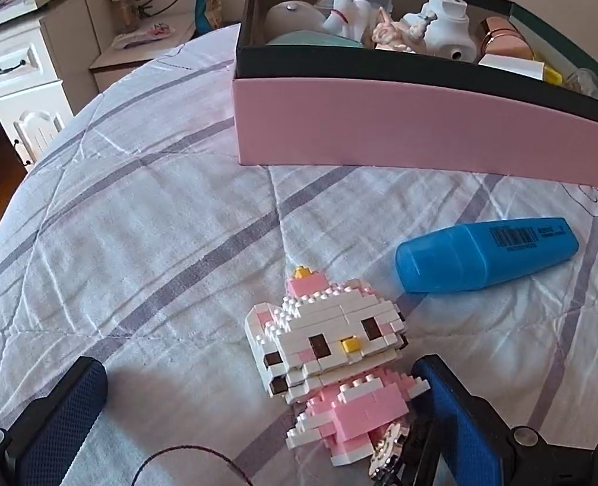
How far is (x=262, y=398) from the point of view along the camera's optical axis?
0.330ft

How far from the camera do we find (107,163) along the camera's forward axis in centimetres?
16.2

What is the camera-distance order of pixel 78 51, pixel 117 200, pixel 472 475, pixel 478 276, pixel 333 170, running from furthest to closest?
pixel 78 51, pixel 333 170, pixel 117 200, pixel 478 276, pixel 472 475

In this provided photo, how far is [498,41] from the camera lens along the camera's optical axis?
8.76 inches

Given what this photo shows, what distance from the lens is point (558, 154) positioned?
16.5 cm

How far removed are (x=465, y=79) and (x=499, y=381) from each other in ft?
0.399

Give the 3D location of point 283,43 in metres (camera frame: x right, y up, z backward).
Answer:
(-0.006, 0.106, -0.173)

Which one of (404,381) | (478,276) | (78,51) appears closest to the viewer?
(404,381)

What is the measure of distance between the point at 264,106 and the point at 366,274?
79mm

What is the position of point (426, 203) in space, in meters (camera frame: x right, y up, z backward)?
(0.058, 0.018, -0.157)

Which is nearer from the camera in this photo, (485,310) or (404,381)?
(404,381)

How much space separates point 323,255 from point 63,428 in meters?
0.103

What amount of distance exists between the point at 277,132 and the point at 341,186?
1.46 inches

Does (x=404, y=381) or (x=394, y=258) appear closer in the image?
(x=404, y=381)

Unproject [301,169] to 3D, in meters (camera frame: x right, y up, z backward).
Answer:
(0.002, 0.034, -0.167)

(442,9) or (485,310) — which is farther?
(442,9)

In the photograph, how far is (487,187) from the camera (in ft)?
0.554

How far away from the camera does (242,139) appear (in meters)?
0.157

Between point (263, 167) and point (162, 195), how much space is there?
0.048m

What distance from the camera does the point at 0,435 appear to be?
5.4cm

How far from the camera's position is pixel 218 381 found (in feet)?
0.336

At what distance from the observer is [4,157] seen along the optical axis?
126.4 centimetres

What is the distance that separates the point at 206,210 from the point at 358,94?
79 mm
